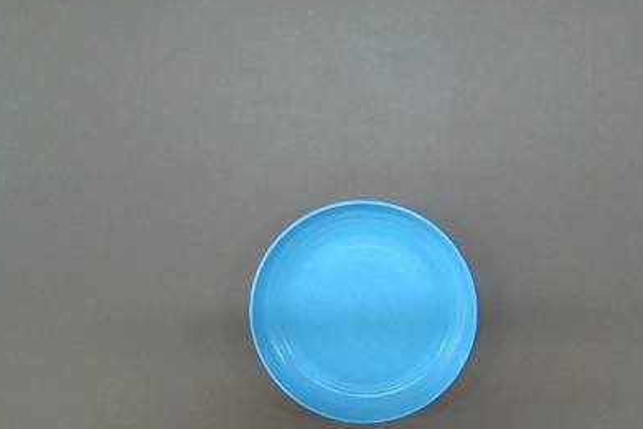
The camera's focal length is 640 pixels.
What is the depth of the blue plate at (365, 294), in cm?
55.5
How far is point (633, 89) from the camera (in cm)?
54.1
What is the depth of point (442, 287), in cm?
56.6
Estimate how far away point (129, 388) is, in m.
0.591
